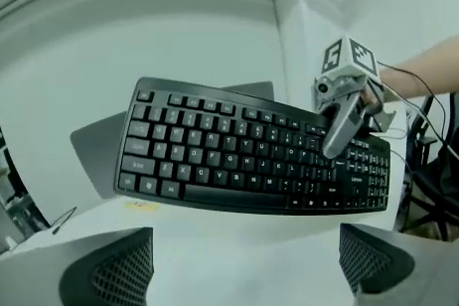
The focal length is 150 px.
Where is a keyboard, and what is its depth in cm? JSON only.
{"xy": [197, 146], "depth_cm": 14.8}
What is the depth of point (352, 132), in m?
0.171
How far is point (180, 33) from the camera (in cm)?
59.3
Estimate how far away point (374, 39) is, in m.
1.123
